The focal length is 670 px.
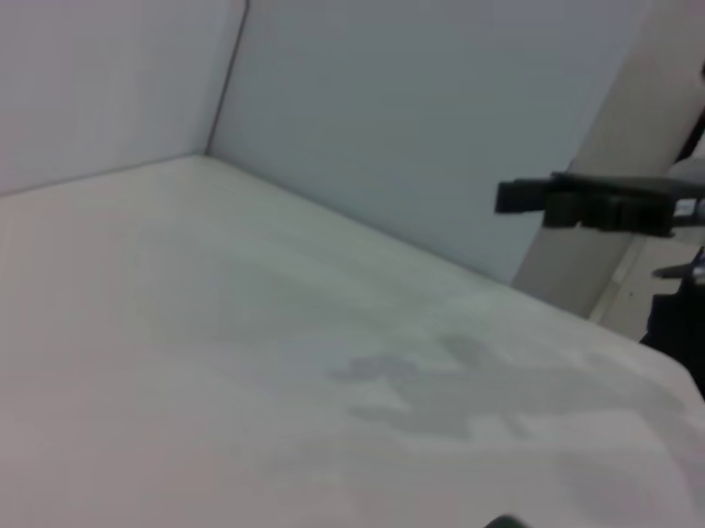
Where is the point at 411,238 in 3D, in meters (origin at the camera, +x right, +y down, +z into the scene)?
(0.076, -0.034, 0.771)

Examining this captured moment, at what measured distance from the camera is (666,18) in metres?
1.56

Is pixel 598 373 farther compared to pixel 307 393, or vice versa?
pixel 598 373

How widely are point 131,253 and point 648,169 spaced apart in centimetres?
148.5

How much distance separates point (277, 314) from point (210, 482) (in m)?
0.19

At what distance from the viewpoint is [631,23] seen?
2.195 feet

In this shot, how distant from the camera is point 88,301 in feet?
1.36

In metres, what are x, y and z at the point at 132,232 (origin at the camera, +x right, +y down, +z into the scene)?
(-0.167, -0.027, 0.529)

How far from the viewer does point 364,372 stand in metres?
0.46

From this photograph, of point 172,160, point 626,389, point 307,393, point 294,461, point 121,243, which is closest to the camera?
point 294,461

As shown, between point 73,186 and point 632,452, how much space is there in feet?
1.59

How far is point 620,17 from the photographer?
2.183 ft

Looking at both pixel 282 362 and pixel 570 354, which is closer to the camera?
pixel 282 362

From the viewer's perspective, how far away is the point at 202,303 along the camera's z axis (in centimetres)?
46.6

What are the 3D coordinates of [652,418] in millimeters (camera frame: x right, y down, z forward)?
(253, 125, 560)

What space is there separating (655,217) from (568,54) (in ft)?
1.27

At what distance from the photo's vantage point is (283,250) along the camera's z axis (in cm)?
61.3

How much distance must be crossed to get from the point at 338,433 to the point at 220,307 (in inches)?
5.45

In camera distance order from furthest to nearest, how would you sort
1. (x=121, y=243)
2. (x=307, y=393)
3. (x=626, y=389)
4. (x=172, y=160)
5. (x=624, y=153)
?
(x=624, y=153) > (x=172, y=160) > (x=626, y=389) > (x=121, y=243) > (x=307, y=393)

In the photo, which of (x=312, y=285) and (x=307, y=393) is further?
(x=312, y=285)

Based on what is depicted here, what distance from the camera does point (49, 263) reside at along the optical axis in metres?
0.44

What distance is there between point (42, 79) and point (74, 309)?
18.4cm

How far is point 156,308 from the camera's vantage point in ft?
1.44
